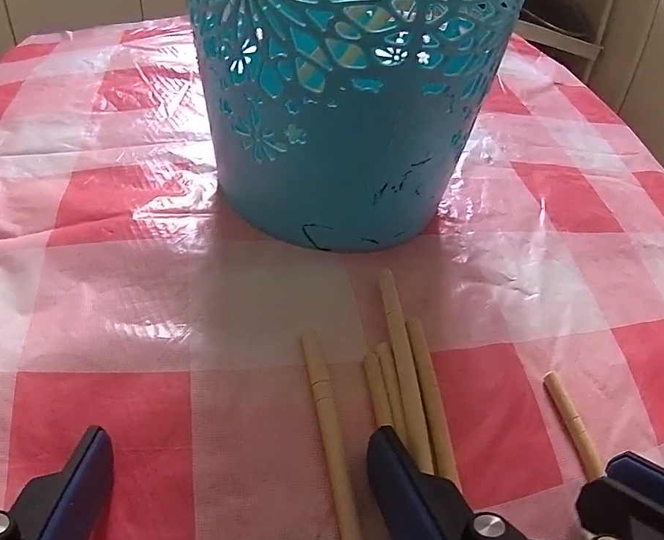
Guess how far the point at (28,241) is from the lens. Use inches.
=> Estimated at 6.0 in.
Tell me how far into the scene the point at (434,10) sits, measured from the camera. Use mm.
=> Its depth is about 100 mm.
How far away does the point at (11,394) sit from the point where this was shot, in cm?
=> Approximately 11.1 cm.
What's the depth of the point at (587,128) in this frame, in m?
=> About 0.289 m.
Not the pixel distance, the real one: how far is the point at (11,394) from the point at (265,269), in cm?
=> 9.8 cm or so.
